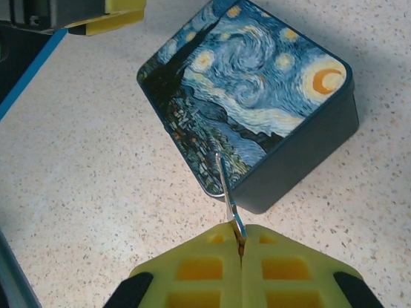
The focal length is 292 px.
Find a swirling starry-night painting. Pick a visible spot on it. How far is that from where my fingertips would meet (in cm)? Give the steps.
Where the fingertips would meet: at (242, 240), depth ~ 9.3 cm
Swirling starry-night painting: at (244, 78), depth ~ 22.4 cm
Ahead = object depth - fingertip depth = 22.4 - 9.3 = 13.1 cm
Right of the fingertips ~ 0.4 cm
Down from the fingertips ~ -7.7 cm
Total distance = sqrt(ahead**2 + right**2 + down**2) = sqrt(13.1**2 + 0.4**2 + (-7.7)**2) = 15.2 cm
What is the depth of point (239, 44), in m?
0.242
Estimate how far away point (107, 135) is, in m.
0.390
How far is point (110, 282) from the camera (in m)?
0.290
